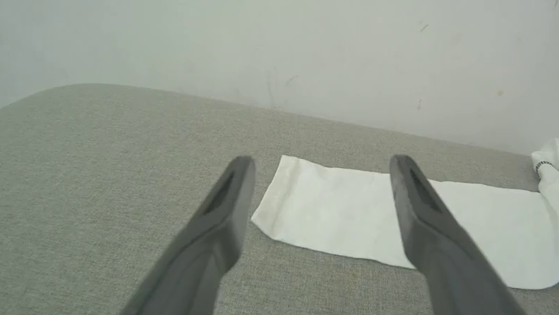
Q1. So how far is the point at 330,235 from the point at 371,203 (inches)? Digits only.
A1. 2.2

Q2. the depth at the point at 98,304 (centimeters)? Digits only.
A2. 22.9

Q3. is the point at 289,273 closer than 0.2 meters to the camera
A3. No

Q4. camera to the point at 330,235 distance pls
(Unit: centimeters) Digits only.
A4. 26.7

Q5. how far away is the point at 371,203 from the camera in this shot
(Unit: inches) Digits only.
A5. 11.9

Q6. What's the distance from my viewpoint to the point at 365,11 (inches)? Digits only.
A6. 19.4

